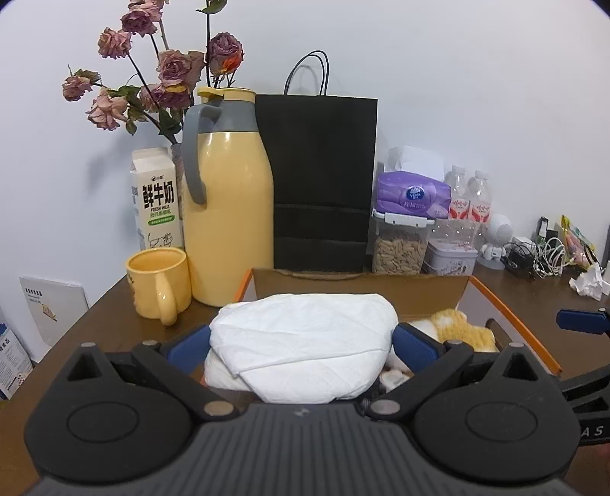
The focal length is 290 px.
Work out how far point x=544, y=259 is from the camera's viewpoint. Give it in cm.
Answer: 57.0 cm
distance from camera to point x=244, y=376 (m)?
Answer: 0.115 m
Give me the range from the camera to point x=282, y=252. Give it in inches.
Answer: 21.2 in
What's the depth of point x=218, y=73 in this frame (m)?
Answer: 0.327 m
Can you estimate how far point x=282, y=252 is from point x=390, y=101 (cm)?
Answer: 39.7 cm
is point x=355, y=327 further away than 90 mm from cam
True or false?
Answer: True
